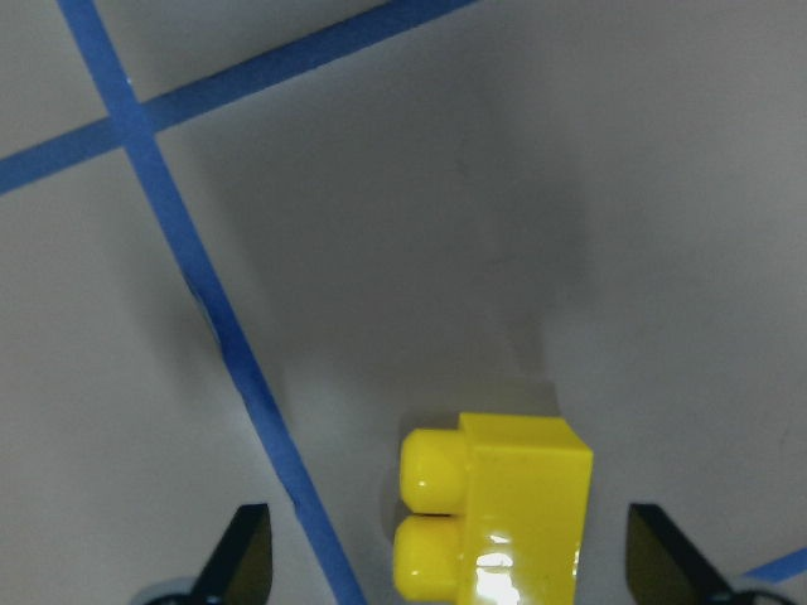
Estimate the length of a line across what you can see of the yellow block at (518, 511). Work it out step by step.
Actual span ~ 5.3 cm
Edge pixels: (406, 503), (583, 516)
Apparent span = sqrt((583 - 406)**2 + (516 - 503)**2) = 177 px
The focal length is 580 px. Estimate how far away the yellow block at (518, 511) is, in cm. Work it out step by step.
Distance from the camera = focal length * actual span / apparent span = 580 * 5.3 / 177 = 17.4 cm
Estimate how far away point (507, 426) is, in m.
0.184
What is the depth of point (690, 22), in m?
0.176
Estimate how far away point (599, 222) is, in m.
0.185
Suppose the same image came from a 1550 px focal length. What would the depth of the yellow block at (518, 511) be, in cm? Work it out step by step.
Distance from the camera = focal length * actual span / apparent span = 1550 * 5.3 / 177 = 46.4 cm
